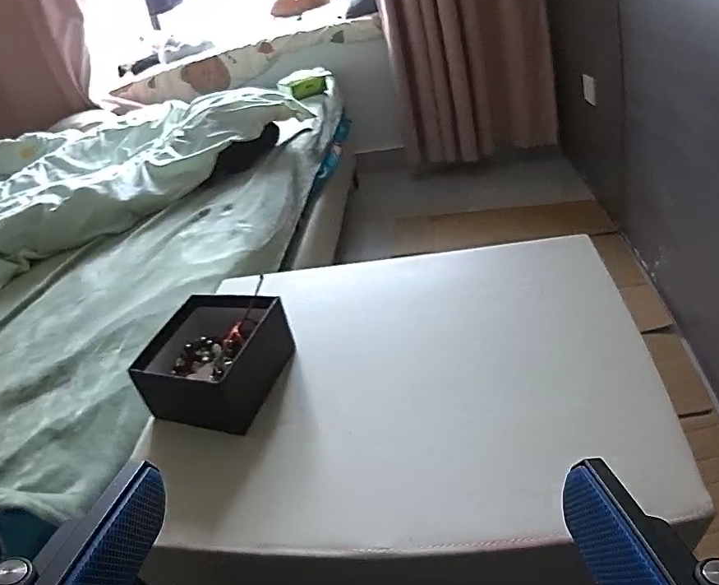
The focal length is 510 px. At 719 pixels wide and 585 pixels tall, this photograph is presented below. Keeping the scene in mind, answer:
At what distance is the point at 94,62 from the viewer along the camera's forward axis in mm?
1777

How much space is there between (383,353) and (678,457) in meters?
0.26

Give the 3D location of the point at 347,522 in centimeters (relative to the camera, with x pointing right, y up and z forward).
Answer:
(-0.8, -14.7, 30.4)

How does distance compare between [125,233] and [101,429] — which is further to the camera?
[125,233]

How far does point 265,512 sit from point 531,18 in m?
1.80

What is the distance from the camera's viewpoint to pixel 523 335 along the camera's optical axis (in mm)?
420

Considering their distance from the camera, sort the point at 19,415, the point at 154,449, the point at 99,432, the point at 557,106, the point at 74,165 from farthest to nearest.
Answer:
the point at 557,106 → the point at 74,165 → the point at 19,415 → the point at 99,432 → the point at 154,449

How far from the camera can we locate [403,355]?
0.43 m

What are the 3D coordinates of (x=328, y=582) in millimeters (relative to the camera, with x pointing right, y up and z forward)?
(-21, -194, 300)

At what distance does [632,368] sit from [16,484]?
558 mm

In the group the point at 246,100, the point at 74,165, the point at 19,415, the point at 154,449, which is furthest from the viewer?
the point at 74,165

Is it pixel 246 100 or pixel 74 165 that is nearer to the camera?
pixel 246 100

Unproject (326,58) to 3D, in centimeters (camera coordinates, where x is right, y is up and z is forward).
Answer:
(-12.6, 90.1, 180.0)

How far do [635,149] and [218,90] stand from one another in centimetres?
155.2

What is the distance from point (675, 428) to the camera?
0.964 ft

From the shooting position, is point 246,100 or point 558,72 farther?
point 558,72

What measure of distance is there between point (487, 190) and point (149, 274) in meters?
1.30

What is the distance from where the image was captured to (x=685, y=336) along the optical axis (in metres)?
0.93

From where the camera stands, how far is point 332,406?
40.3cm

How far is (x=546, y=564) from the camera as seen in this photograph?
0.874 ft

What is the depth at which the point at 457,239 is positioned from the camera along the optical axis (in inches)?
58.15

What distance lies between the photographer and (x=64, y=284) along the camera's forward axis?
748 millimetres

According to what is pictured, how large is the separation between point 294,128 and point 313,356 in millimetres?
876
